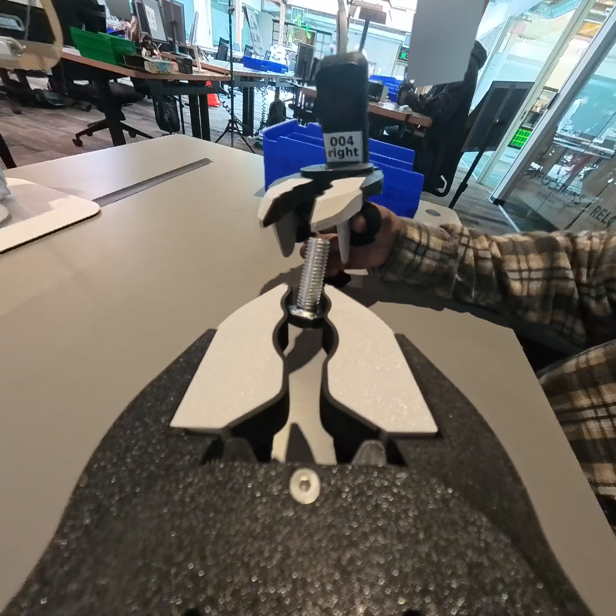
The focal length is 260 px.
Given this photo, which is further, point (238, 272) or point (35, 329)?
point (238, 272)

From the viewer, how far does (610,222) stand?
2084 millimetres

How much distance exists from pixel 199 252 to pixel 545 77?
5469 millimetres

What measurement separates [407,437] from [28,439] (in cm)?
22.2

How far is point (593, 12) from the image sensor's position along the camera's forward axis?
304.9cm

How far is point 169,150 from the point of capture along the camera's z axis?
591mm

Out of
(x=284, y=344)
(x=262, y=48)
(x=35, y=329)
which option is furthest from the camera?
(x=262, y=48)

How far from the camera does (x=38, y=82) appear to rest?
3.502 m

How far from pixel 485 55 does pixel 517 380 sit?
2.160 meters

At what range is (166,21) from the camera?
259.2 cm

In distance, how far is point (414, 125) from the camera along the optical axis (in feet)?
5.320

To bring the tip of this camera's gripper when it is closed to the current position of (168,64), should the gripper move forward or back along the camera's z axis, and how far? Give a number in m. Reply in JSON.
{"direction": "forward", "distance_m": 1.681}

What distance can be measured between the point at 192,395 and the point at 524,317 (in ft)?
1.339

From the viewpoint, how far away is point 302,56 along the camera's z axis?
313.7 centimetres

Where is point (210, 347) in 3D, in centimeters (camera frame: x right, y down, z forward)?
(-3.2, 1.3, 8.6)

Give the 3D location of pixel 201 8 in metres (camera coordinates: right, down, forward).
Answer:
(-1.928, -5.434, 4.684)

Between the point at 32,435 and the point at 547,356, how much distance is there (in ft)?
1.909

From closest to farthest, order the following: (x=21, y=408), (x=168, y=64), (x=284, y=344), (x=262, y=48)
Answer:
(x=284, y=344) < (x=21, y=408) < (x=168, y=64) < (x=262, y=48)

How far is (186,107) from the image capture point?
4.079 meters

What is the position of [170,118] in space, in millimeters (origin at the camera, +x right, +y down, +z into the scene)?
(-1496, -2070, 2819)

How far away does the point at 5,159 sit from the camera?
0.910 metres

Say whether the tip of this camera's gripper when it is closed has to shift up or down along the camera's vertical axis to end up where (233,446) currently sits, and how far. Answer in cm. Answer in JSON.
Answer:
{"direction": "down", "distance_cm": 4.1}

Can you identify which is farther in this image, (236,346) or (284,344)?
(284,344)

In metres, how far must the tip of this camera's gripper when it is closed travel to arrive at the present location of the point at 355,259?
0.166

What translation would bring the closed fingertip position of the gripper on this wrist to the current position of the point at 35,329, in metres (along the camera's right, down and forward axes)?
(-0.222, 0.028, 0.068)

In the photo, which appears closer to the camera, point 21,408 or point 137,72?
point 21,408

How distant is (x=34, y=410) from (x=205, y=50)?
6.789 m
